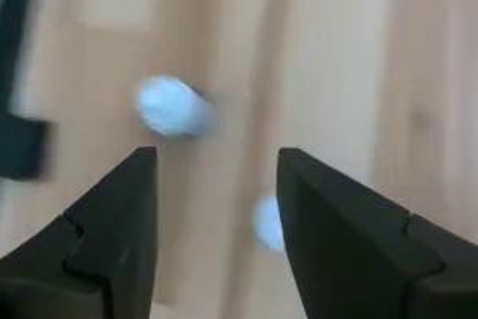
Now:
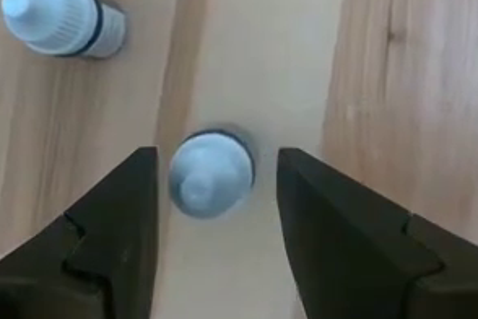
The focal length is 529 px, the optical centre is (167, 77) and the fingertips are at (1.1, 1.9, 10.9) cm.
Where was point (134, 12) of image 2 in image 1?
[219, 103]
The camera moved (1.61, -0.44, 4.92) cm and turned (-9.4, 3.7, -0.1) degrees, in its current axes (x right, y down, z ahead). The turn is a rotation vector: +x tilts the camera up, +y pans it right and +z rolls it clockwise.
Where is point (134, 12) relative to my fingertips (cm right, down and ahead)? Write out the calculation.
In image 1: (219, 103)
Lens distortion: small
Without the rotation = (219, 103) rotated by (9.4, -3.7, 0.1) degrees = (185, 16)
Parallax in x = 185 − 134 = 51 px
Pixels from centre = 185 − 167 = 18 px
Depth = (focal length × move right − pixels from centre × move ahead) / parallax = (529 × 1.61 − 18 × 4.92) / 51 = (851.69 − 88.56) / 51 = 763.13 / 51 = 15.0 cm
Right of the camera = (x − centre x) × depth / focal length = (134 − 167) × 15.0 / 529 = -0.9 cm
Down from the camera = (y − centre y) × depth / focal length = (12 − 77) × 15.0 / 529 = -1.8 cm
Offset = (right, down, depth) − fingertips = (-0.9, -1.8, 15.0) − (1.1, 1.9, 10.9) = (-2.0, -3.7, 4.1) cm
Between the fingers? no
